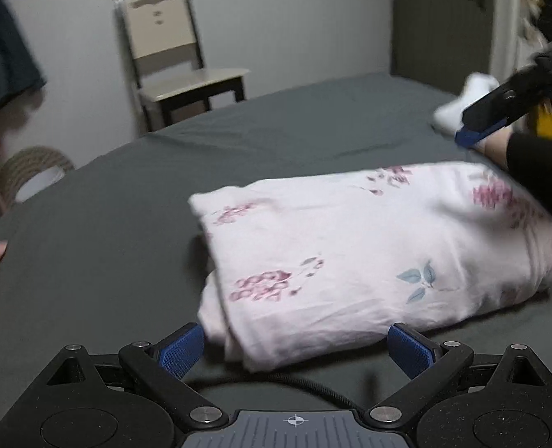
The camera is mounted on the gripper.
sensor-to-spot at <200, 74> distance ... 129 cm
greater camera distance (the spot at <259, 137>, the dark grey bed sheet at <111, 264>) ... the spot at <259, 137>
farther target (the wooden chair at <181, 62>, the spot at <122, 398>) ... the wooden chair at <181, 62>
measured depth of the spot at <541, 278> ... 17 cm
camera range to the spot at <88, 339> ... 21 cm
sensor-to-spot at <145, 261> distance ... 27 cm
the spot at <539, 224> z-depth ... 18 cm
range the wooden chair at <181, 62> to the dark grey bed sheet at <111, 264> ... 147 cm
